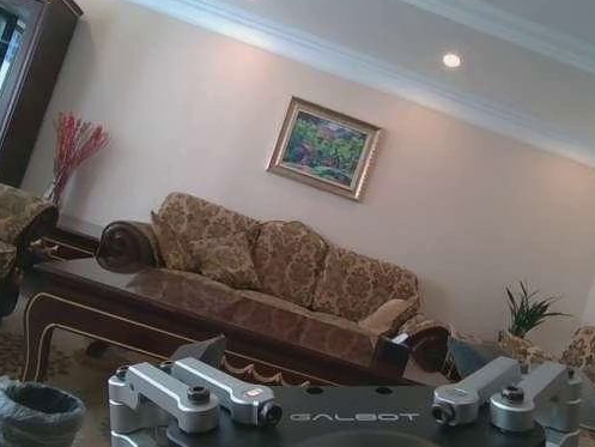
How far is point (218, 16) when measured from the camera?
12.682 ft

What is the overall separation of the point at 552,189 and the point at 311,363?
319.1 centimetres

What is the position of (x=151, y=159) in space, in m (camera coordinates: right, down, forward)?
(-1.168, -0.507, 3.817)

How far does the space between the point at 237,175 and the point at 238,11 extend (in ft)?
4.328

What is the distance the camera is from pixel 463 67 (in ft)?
11.524

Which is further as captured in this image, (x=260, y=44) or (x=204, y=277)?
(x=260, y=44)

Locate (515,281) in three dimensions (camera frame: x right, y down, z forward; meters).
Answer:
(1.847, 0.488, 3.883)

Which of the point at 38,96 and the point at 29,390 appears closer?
the point at 29,390

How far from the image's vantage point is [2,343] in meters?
2.190

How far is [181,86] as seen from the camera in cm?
384.7

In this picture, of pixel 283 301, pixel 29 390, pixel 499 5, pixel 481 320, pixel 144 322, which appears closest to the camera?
pixel 29 390

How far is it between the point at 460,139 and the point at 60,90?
3276mm

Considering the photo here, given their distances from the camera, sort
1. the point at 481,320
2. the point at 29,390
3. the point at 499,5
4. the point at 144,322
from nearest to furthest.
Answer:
the point at 29,390 < the point at 144,322 < the point at 499,5 < the point at 481,320

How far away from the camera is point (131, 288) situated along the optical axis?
1.785 m

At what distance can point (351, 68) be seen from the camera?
391.2cm

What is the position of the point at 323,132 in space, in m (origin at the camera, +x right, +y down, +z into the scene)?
(0.219, -0.747, 3.882)

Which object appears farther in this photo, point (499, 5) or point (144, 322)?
point (499, 5)

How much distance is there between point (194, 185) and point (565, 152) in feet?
10.395

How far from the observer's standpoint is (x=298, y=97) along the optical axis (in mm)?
3884

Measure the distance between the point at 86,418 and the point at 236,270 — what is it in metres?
1.616

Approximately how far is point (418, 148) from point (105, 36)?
8.812ft

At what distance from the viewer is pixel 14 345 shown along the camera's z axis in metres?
2.193

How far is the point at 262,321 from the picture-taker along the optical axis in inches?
77.52
